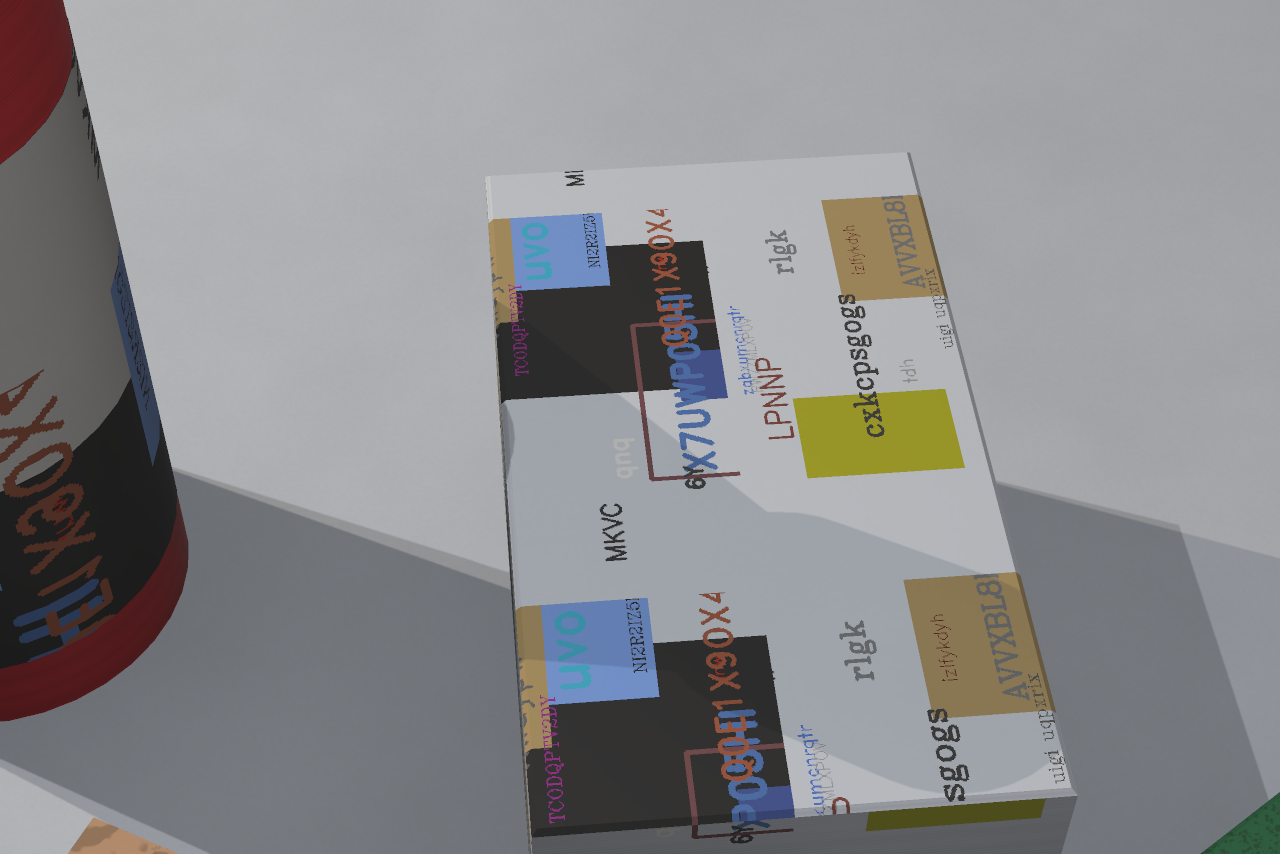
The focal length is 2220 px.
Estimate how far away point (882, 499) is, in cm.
31.9
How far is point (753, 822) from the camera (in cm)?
28.5
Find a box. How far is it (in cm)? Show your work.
Position in the image: (757, 523)
Edges: (507, 530), (1000, 501)
Size in pixels = √((1000 - 507)² + (530 - 501)²) = 494 px
Actual size ≈ 7.1 cm
Distance from the camera = focal length × actual size / size in pixels = 2220 × 7.1 / 494 = 31.9 cm
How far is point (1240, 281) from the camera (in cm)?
45.8
